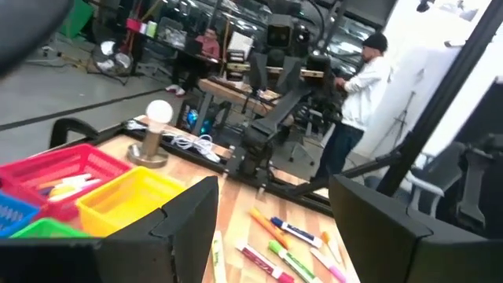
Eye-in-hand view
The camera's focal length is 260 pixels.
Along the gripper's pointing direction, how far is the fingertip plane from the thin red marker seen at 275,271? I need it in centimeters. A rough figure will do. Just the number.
23
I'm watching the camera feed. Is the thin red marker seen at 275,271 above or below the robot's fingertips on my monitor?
below
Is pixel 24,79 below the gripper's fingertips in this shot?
no
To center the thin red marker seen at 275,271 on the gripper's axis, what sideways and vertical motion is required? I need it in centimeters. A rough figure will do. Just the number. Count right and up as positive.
3, -30
